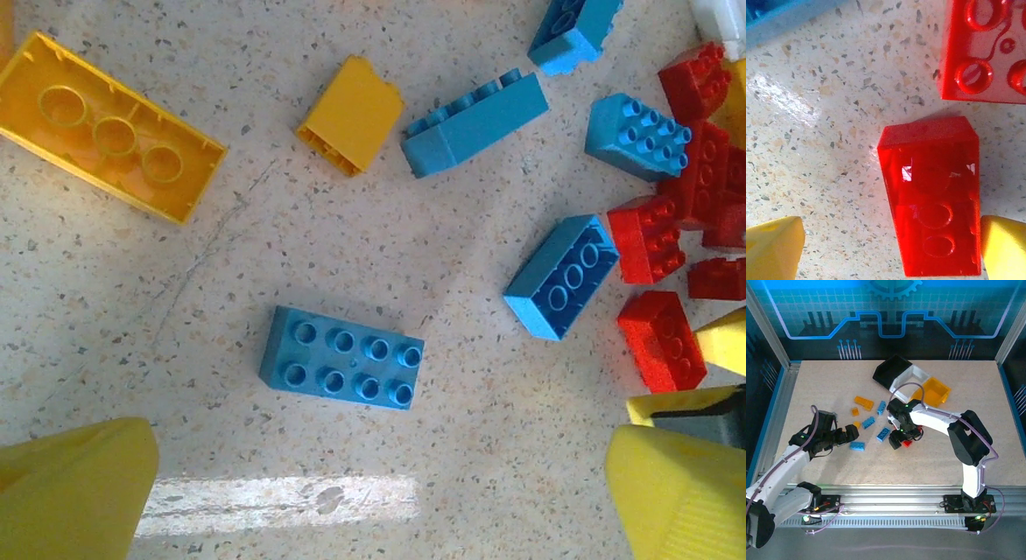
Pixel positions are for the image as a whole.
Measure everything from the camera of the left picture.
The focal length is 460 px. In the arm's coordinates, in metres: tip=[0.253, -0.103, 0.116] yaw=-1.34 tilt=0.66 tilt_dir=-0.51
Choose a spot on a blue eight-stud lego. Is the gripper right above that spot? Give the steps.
Blue eight-stud lego: pixel (341, 356)
Where the gripper would land: (272, 369)
Gap right in the picture ≈ 0.028 m
Gap up in the picture ≈ 0.003 m
Picture right, in the arm's axes = (cos(yaw), sin(yaw)) = (cos(-1.34), sin(-1.34)) = (0.229, -0.973)
Picture up, in the arm's axes = (-sin(yaw), cos(yaw)) = (0.973, 0.229)
Move = gap right * picture right + gap up * picture up = 0.028 * (0.229, -0.973) + 0.003 * (0.973, 0.229) = (0.009, -0.027) m
Target = tip + move = (0.253, -0.103) + (0.009, -0.027) = (0.262, -0.130) m
Distance to move = sqrt(0.009^2 + (-0.027)^2) = 0.028 m
Lined up (within 0.02 m)? 0.028 >= 0.02, so no
